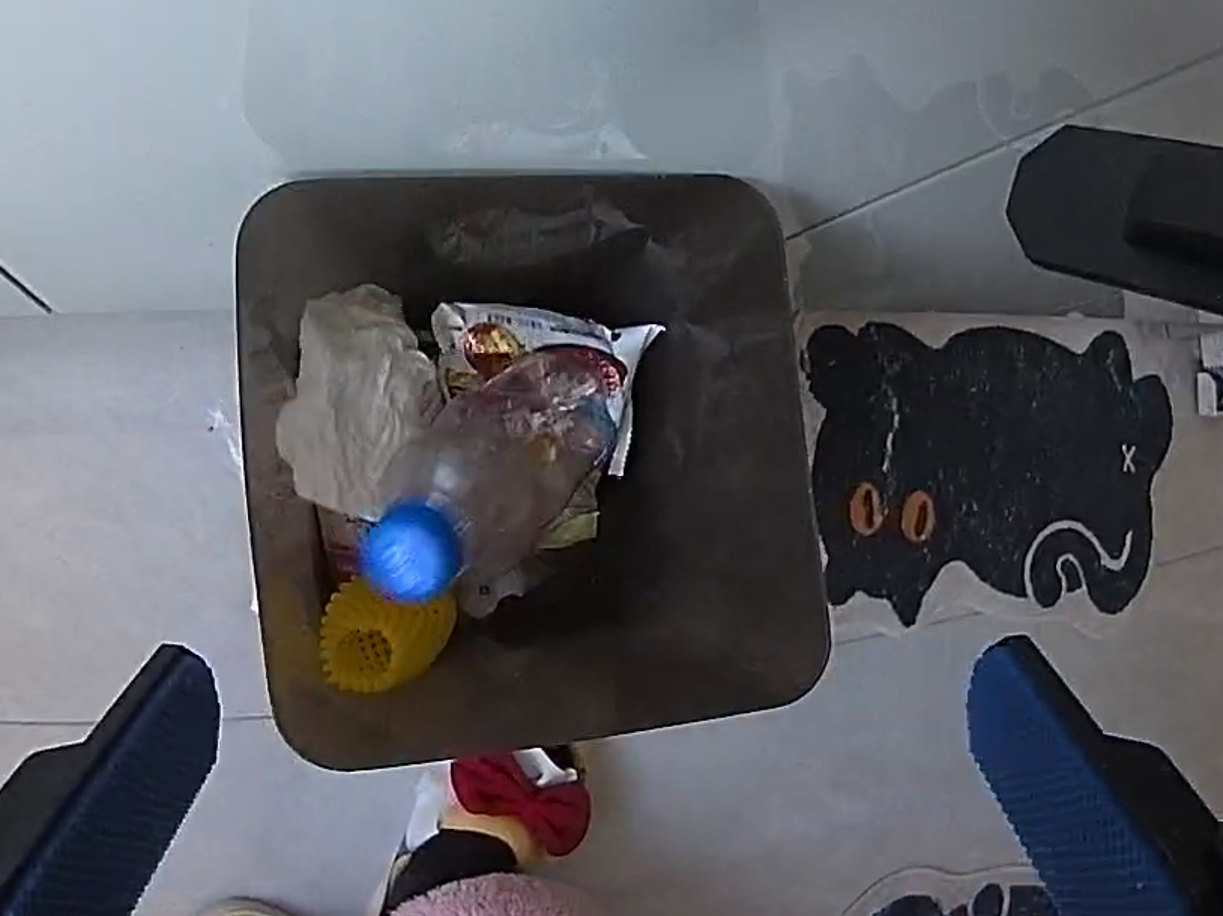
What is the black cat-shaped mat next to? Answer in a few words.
A dark trash bin
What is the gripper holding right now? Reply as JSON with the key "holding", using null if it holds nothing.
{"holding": null}
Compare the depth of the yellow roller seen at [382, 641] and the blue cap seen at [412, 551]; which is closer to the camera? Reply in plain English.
Going with the blue cap.
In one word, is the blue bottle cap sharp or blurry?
Blurry
